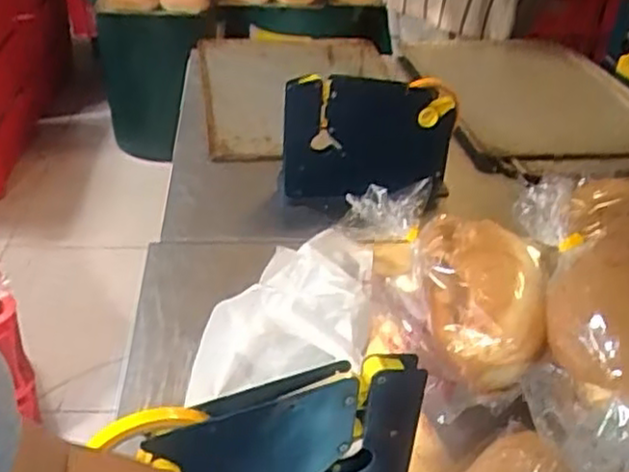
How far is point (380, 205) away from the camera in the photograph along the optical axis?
2.574 feet

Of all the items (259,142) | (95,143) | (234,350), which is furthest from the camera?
(95,143)

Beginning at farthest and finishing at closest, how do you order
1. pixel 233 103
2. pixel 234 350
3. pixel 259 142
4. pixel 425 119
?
1. pixel 233 103
2. pixel 259 142
3. pixel 425 119
4. pixel 234 350

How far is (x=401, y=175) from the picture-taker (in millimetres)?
930

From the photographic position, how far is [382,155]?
91.2 cm

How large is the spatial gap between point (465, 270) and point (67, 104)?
2.110 meters

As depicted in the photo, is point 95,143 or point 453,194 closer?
point 453,194

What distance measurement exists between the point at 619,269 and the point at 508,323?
99 mm

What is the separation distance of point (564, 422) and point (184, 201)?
51.7 centimetres

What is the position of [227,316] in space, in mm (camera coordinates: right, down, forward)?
(-77, 71, 643)

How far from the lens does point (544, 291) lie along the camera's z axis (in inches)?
24.47

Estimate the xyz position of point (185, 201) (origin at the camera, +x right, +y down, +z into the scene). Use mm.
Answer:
(-157, -42, 887)

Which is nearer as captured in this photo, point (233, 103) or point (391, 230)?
point (391, 230)

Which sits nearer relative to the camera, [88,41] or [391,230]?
[391,230]

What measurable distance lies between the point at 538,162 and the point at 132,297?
1050 millimetres

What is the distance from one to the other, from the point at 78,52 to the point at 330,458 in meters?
2.283

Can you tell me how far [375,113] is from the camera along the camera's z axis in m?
0.877

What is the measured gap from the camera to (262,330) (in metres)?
0.674

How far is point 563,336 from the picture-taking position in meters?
0.583

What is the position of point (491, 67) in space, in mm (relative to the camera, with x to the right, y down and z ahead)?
(310, -294, 1260)

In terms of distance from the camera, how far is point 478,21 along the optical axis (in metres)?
1.394

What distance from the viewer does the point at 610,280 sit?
57.5 cm

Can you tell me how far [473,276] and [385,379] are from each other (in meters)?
0.227
